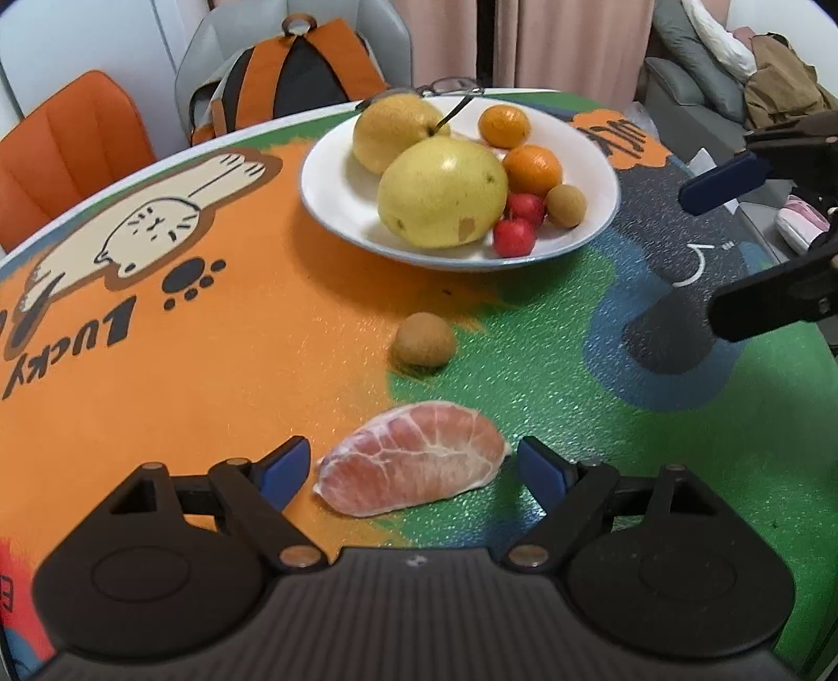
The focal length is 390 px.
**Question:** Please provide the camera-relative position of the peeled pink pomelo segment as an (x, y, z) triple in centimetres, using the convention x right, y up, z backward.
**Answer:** (0.0, -4.2, -14.7)

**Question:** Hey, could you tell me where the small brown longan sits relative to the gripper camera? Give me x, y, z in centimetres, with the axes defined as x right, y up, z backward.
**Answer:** (0.4, 0.4, -17.4)

